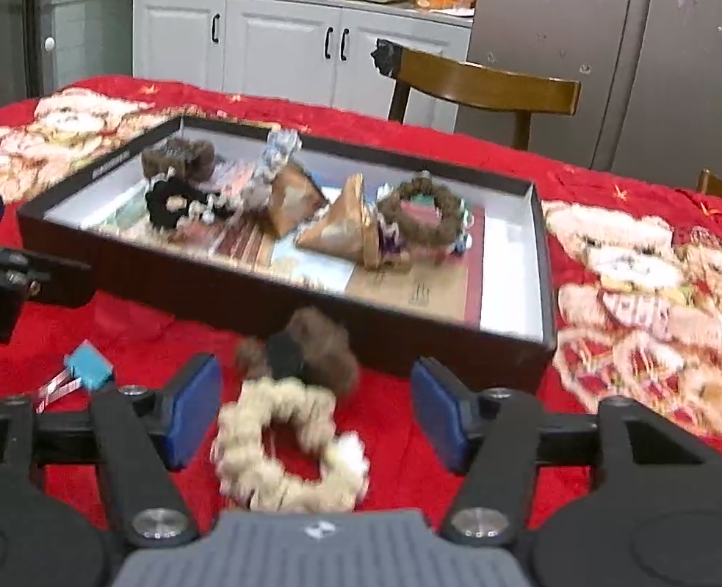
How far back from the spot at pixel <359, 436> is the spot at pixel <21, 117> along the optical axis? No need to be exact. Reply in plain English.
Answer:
My estimate is 275 millimeters.
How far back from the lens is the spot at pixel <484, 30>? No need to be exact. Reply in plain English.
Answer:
1269 millimeters, roughly.
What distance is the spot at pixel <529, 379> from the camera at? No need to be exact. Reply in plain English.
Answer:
Its depth is about 260 millimeters.
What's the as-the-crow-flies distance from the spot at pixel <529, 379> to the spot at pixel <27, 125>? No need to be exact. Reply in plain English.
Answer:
Somewhere around 556 millimeters.
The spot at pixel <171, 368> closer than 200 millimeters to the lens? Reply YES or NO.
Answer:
NO
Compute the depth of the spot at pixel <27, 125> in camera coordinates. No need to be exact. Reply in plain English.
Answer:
Its depth is about 501 millimeters.
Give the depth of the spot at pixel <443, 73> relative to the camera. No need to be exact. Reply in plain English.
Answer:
That's 1110 millimeters.
